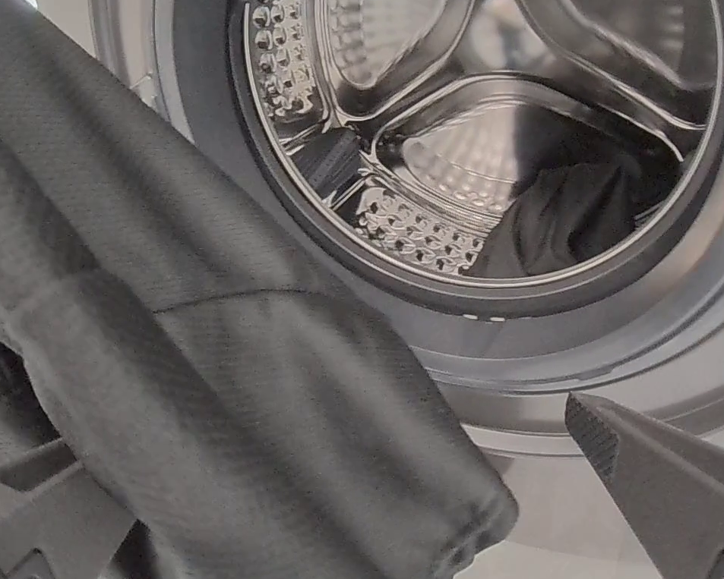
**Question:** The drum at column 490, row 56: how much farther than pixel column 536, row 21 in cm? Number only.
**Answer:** 4.9

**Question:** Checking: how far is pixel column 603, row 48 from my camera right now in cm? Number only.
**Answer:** 29.1

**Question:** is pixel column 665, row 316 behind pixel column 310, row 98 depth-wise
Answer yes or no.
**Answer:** no

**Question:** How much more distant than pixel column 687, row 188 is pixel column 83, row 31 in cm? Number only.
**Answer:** 4.9

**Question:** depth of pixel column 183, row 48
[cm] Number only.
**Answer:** 19.2

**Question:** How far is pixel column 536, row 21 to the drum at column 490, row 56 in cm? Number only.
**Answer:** 6.2

